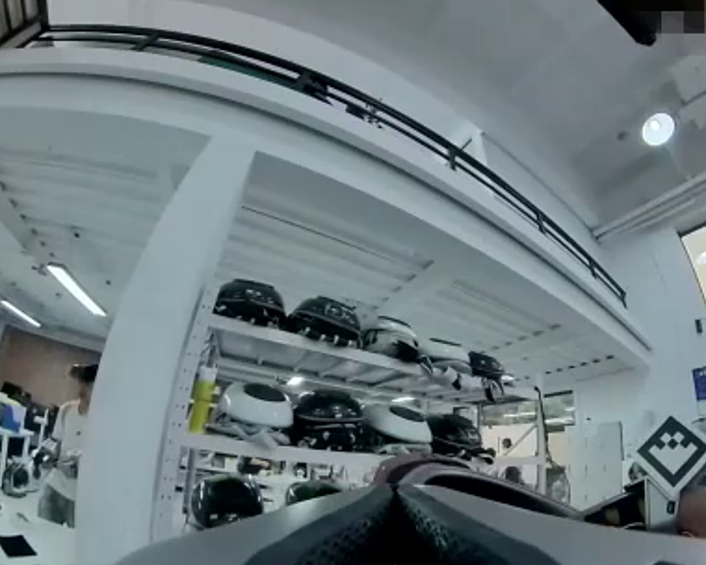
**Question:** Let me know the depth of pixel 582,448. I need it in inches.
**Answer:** 119.5 in

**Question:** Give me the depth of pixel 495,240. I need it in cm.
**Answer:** 179.2 cm

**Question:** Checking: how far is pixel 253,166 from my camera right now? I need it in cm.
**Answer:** 138.9 cm

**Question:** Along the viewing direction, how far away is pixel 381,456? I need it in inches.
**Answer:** 39.3 in

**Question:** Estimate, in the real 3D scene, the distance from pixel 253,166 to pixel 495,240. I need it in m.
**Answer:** 1.512 m

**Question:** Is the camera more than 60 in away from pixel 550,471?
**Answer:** Yes

